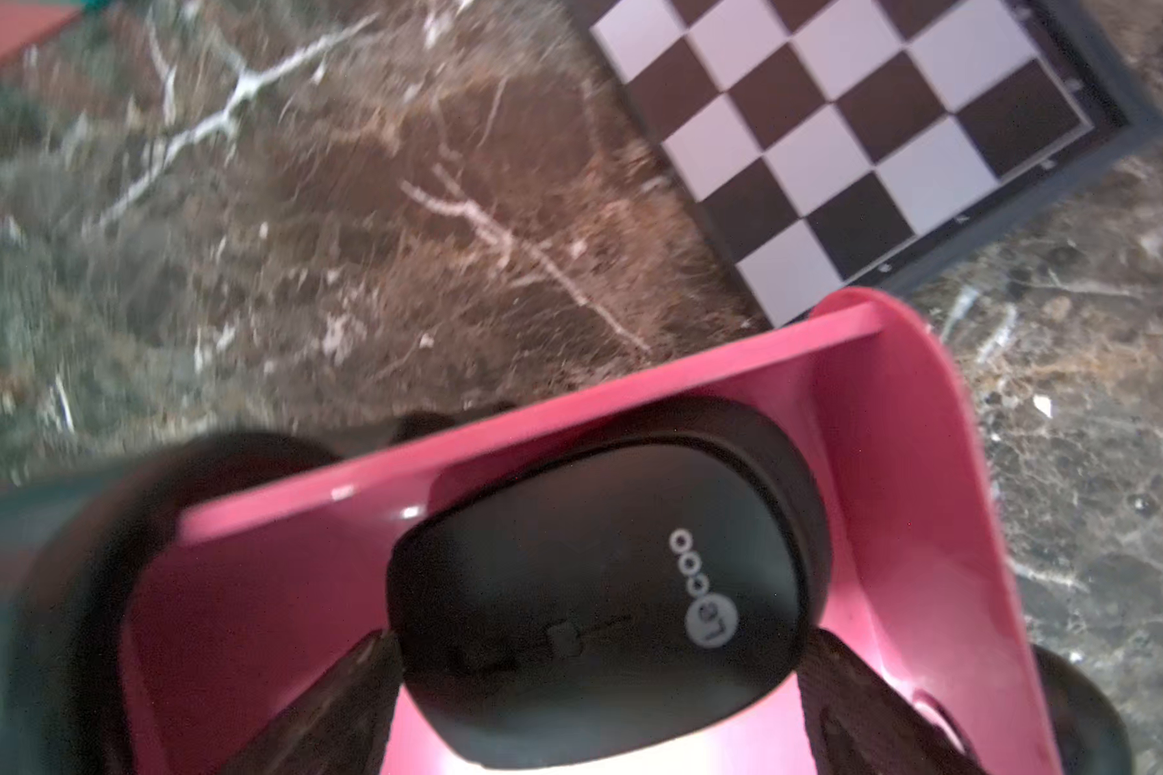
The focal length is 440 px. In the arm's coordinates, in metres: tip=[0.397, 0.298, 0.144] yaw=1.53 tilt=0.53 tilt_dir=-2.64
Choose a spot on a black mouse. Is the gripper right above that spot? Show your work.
Black mouse: at (607, 602)
Spot straight below the gripper: (597, 650)
Offset right in the picture ≈ 0.005 m
Offset up in the picture ≈ 0.016 m
Picture right, in the arm's axes = (cos(yaw), sin(yaw)) = (cos(1.53), sin(1.53)) = (0.041, 0.999)
Picture up, in the arm's axes = (-sin(yaw), cos(yaw)) = (-0.999, 0.041)
Move = offset right × picture right + offset up × picture up = 0.005 × (0.041, 0.999) + 0.016 × (-0.999, 0.041) = (-0.016, 0.006) m
Target = tip + move = (0.397, 0.298) + (-0.016, 0.006) = (0.381, 0.304) m
Length of the move = √((-0.016)² + 0.006²) = 0.017 m
Lined up (within 0.02 m)? 0.017 < 0.02, so yes
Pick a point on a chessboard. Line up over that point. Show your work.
Chessboard: at (862, 131)
Spot straight below the gripper: (597, 650)
Offset right in the picture ≈ 0.071 m
Offset up in the picture ≈ 0.141 m
Picture right, in the arm's axes = (cos(yaw), sin(yaw)) = (cos(1.53), sin(1.53)) = (0.041, 0.999)
Picture up, in the arm's axes = (-sin(yaw), cos(yaw)) = (-0.999, 0.041)
Move = offset right × picture right + offset up × picture up = 0.071 × (0.041, 0.999) + 0.141 × (-0.999, 0.041) = (-0.138, 0.077) m
Target = tip + move = (0.397, 0.298) + (-0.138, 0.077) = (0.259, 0.375) m
Length of the move = √((-0.138)² + 0.077²) = 0.158 m
Lined up already (within 0.02 m)? 0.158 ≥ 0.02, so no
